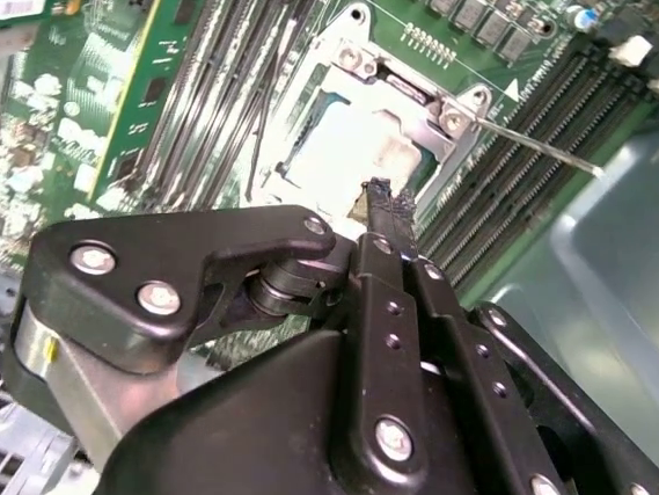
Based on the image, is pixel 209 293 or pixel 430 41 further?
pixel 430 41

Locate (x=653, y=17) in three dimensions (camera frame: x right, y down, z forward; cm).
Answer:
(11.6, -8.2, 16.0)

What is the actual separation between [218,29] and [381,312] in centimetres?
13.0

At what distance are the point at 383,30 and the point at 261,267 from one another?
0.358 feet

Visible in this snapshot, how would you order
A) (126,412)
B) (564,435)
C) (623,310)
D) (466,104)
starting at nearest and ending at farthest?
(126,412) → (564,435) → (623,310) → (466,104)

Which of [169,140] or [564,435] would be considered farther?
[169,140]

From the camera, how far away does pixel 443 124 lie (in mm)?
178

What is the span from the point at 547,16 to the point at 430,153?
0.06m

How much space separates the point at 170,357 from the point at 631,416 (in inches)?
5.31

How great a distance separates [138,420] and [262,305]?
0.05 m

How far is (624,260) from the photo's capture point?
16.4 centimetres

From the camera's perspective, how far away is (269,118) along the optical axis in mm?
184

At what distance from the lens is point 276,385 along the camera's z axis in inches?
2.80

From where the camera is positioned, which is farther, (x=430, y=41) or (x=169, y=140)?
(x=169, y=140)

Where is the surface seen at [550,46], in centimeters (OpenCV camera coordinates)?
(8.2, -7.4, 16.7)

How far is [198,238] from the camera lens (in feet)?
0.29

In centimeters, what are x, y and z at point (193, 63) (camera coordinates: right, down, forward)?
(-5.0, -6.9, 17.2)

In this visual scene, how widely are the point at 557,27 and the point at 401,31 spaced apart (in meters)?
0.06

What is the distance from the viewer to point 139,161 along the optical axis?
0.19 m

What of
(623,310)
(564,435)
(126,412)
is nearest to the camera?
(126,412)

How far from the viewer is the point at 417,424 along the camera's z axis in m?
0.07

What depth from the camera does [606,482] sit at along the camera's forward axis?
0.260ft

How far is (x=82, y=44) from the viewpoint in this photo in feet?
0.57
